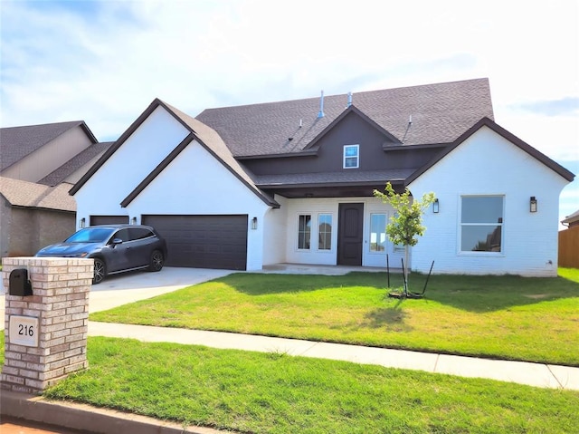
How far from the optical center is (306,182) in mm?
15711

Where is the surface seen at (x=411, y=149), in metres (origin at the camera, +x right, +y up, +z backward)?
(4.61, 2.57, -15.52)

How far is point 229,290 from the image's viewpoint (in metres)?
10.5

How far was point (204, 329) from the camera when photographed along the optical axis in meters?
6.95

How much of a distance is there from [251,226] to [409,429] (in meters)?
12.0

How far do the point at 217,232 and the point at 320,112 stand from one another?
804cm

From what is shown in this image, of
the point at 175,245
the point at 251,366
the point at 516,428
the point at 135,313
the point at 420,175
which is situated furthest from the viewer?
the point at 175,245

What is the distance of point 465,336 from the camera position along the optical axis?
6227 millimetres

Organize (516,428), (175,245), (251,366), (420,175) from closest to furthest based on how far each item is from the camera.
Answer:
(516,428) < (251,366) < (420,175) < (175,245)

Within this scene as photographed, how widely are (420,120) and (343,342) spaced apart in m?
13.2

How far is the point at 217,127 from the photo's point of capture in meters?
21.0

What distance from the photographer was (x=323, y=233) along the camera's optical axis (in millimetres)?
17141

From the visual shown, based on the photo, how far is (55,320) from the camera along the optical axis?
4.61m

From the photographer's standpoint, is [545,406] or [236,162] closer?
[545,406]

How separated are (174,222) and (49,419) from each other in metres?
12.8

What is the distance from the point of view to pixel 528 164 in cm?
1220

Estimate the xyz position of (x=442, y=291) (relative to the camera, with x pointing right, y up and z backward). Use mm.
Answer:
(3725, -1802, -9938)

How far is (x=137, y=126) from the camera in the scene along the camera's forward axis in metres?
18.6

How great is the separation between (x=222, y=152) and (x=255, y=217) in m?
3.52

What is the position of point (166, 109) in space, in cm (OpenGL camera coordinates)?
(-538, 472, -1795)

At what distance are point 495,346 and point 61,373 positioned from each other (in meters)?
5.57

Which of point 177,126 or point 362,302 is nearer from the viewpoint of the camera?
point 362,302

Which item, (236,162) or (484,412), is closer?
(484,412)
